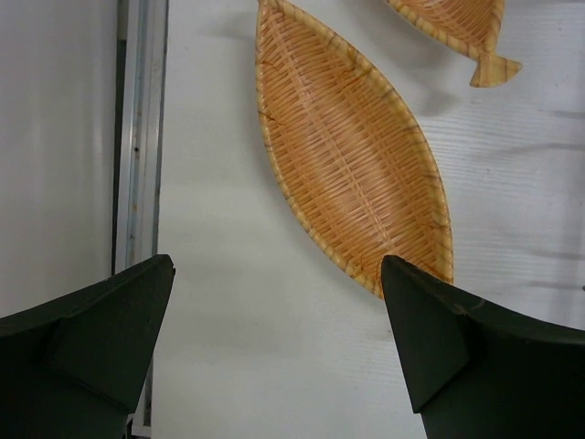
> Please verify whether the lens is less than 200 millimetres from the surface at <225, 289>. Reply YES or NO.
NO.
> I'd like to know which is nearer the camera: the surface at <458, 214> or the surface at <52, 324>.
The surface at <52, 324>.
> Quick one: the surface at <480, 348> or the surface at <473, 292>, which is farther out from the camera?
Looks like the surface at <473, 292>.
